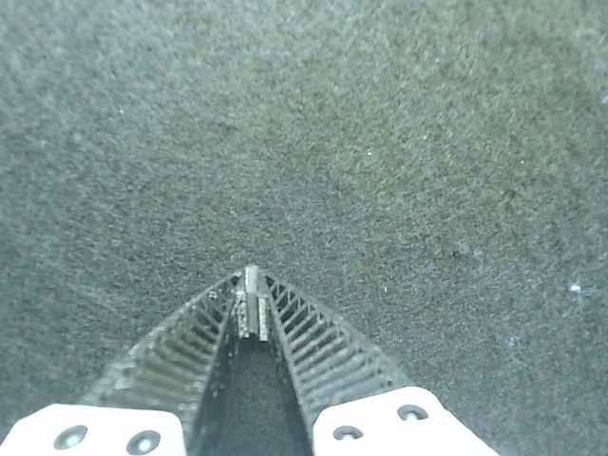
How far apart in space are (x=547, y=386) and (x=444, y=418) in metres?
0.084

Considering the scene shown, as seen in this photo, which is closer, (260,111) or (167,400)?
(167,400)

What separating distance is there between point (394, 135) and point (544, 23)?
5.9 centimetres

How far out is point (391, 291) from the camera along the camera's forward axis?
136 millimetres

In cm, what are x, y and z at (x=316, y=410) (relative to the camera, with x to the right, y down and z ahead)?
(0.4, 3.5, 8.0)

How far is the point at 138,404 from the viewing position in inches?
3.08

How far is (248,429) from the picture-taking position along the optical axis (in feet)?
0.436

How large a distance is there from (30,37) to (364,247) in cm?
12.1

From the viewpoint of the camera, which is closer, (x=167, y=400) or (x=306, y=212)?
(x=167, y=400)

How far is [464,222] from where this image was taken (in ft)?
0.448

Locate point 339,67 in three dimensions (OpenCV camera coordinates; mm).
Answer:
(14, -48, 136)

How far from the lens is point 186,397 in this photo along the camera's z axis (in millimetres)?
83

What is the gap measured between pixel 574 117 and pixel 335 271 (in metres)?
0.090

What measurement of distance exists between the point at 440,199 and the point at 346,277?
0.127ft

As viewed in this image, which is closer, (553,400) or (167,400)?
(167,400)

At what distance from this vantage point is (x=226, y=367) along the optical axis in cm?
10.6

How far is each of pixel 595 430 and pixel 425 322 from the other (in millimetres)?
65

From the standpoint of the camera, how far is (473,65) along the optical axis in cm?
13.7

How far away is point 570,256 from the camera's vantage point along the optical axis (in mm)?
137

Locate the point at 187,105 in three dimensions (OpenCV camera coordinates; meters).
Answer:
(-0.033, -0.036, 0.134)

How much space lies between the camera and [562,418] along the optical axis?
137 millimetres
